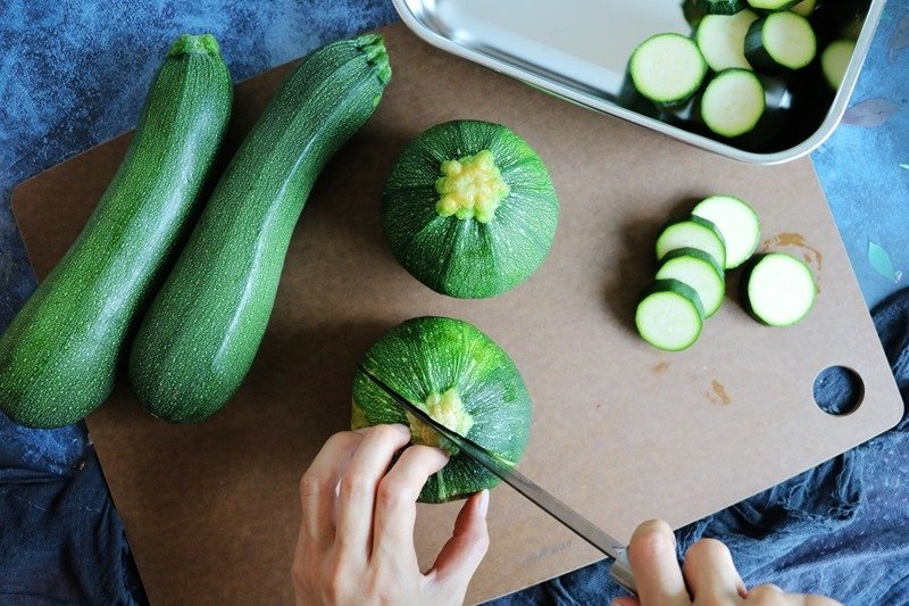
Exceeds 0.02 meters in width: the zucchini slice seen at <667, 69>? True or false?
True

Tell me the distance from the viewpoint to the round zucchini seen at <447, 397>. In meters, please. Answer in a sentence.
The depth of the round zucchini seen at <447, 397> is 0.611 meters.

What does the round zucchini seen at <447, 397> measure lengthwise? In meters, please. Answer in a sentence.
At its longest, the round zucchini seen at <447, 397> measures roughly 0.090 meters.

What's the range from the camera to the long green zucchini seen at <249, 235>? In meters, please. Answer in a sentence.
The z-distance from the camera to the long green zucchini seen at <249, 235> is 0.636 meters.

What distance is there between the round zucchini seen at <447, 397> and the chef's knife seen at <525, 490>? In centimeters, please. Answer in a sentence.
The segment joining the round zucchini seen at <447, 397> and the chef's knife seen at <525, 490> has a length of 5.9 centimeters.

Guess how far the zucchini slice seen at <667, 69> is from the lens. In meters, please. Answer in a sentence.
Seen from the camera, the zucchini slice seen at <667, 69> lies at a depth of 0.685 meters.

